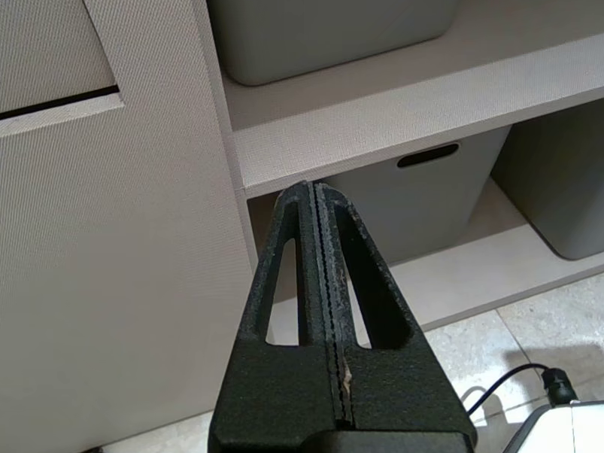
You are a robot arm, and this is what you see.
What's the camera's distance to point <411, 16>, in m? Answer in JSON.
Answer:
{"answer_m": 0.448}
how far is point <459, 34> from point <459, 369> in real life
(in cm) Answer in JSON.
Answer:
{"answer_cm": 48.1}
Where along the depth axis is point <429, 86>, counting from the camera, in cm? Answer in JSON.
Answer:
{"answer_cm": 45.0}
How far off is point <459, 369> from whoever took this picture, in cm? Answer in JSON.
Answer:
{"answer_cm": 74.4}
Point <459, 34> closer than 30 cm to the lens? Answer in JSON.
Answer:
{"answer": false}
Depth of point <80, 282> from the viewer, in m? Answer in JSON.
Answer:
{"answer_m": 0.383}
